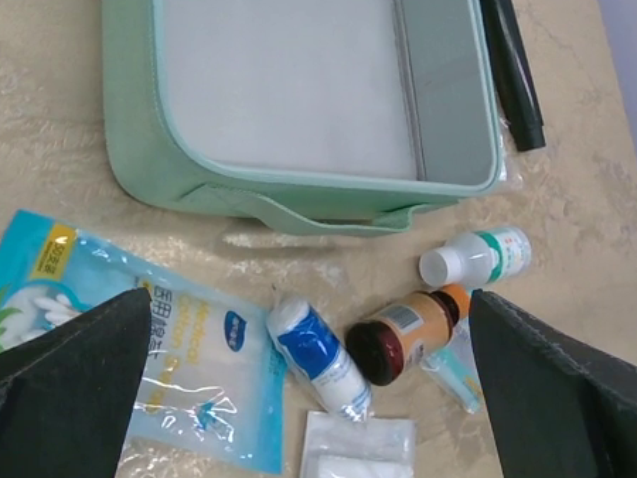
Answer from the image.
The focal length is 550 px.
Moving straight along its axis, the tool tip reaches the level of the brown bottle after 100 millimeters.
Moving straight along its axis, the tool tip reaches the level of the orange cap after 149 millimeters.
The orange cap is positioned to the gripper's right.
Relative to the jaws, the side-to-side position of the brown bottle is 53 millimeters to the right.
